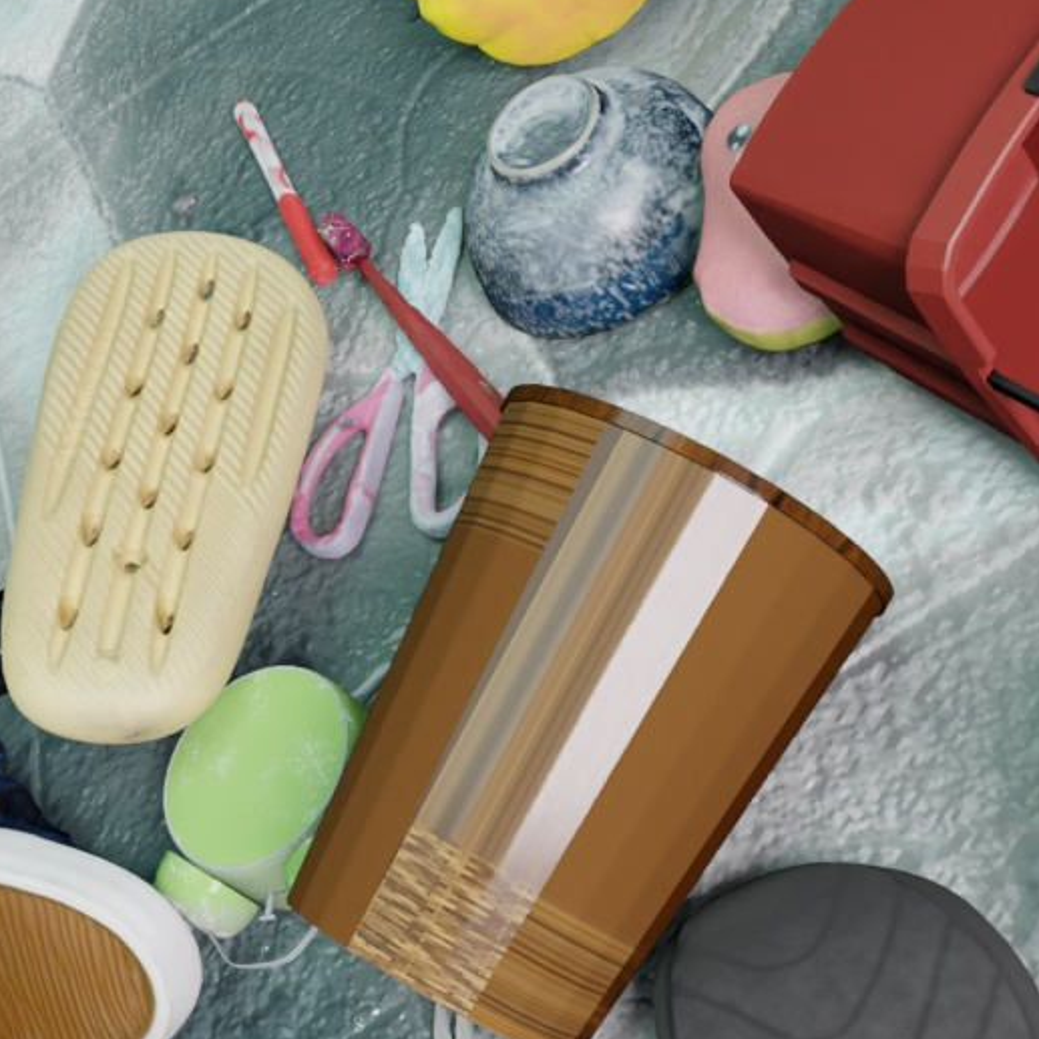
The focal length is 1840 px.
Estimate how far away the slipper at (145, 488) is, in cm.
72.7
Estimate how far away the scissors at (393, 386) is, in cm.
73.8
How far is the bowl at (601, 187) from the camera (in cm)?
71.0
